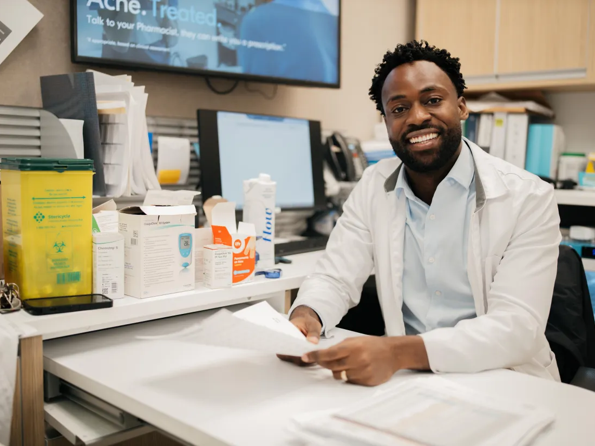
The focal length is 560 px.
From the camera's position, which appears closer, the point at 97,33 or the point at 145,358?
the point at 145,358

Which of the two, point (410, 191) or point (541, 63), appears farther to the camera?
point (541, 63)

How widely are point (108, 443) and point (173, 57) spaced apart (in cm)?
127

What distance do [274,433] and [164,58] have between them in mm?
1380

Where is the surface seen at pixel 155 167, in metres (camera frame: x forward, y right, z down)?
(1.85, -0.47, -0.18)

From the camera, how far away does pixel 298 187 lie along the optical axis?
2.10 metres

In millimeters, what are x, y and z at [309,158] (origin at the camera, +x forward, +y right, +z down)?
(2142, 46, -246)

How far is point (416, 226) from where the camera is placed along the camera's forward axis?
1.45 metres

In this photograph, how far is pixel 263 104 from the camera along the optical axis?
2293 mm

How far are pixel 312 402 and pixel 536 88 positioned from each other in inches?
93.2

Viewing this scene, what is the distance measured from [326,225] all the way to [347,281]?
2.58 feet

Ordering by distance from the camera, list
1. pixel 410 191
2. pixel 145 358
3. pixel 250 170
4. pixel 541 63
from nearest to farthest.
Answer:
pixel 145 358
pixel 410 191
pixel 250 170
pixel 541 63

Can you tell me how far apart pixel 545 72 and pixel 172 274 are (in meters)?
2.13

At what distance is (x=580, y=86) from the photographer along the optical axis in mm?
2619

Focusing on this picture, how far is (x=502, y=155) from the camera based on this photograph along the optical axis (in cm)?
273

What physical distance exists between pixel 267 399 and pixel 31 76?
1250 mm

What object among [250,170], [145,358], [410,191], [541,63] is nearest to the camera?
[145,358]

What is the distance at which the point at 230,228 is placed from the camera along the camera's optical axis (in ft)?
4.58

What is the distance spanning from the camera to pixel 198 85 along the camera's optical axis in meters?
2.06

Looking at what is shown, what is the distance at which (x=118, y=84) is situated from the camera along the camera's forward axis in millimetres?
1501

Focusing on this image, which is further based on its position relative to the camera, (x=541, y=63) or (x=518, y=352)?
(x=541, y=63)

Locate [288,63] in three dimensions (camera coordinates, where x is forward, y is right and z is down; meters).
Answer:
(2.20, -0.04, -0.63)

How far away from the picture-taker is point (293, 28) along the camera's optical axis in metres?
2.19
